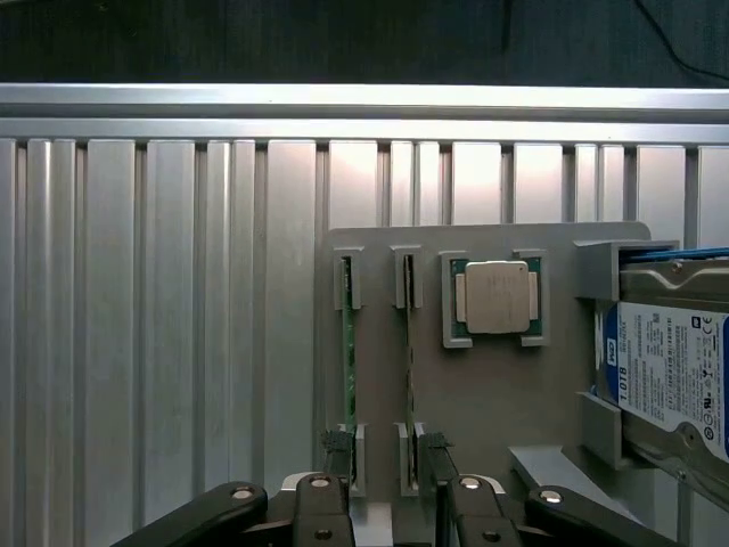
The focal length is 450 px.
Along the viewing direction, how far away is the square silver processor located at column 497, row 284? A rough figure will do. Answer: 27 cm
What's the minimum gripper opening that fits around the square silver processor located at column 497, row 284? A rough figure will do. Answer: 4 cm
